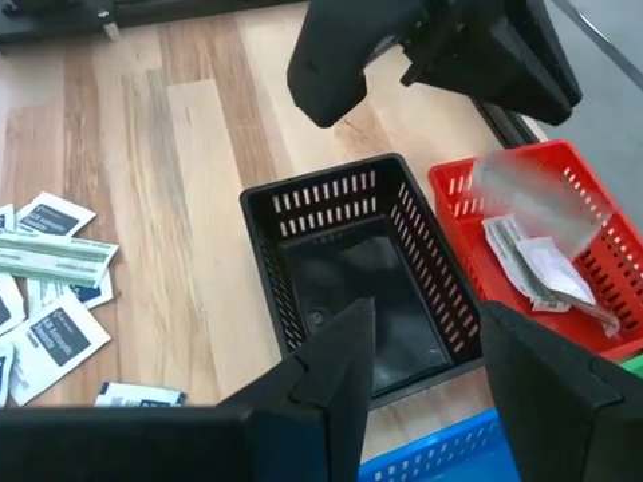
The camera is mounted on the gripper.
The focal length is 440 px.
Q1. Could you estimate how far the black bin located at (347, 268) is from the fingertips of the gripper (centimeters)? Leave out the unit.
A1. 20.9

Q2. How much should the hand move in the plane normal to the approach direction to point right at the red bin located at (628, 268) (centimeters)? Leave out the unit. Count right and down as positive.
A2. [14.8, 6.1]

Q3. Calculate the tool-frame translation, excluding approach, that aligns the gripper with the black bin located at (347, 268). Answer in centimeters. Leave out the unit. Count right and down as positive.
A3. [-4.0, 7.3]

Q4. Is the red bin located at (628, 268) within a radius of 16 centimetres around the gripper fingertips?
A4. no

